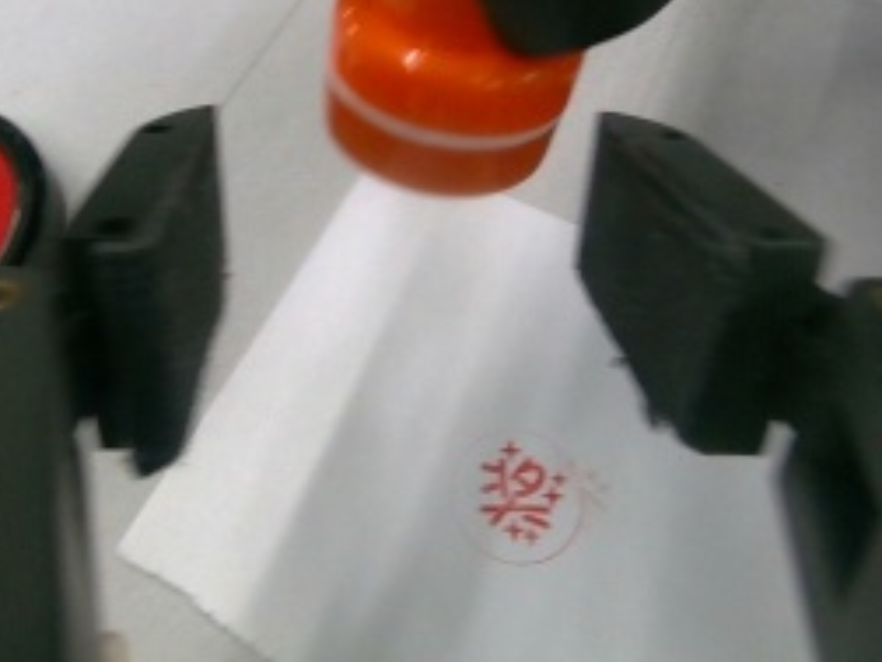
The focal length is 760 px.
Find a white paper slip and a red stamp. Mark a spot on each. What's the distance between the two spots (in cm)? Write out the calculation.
White paper slip: at (428, 502), depth ≈ 14.0 cm
Red stamp: at (526, 495), depth ≈ 13.9 cm
Offset in the image plane ≈ 1.8 cm
Depth offset = 14.0 - 13.9 = 0.1 cm
Straight-line distance = √(offset in the image plane² + depth offset²) = √(1.8² + 0.1²) = 1.8 cm
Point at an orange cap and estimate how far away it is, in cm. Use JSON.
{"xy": [442, 106], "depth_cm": 7.5}
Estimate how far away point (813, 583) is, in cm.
6.8
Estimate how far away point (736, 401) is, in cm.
8.0
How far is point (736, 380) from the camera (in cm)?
7.8
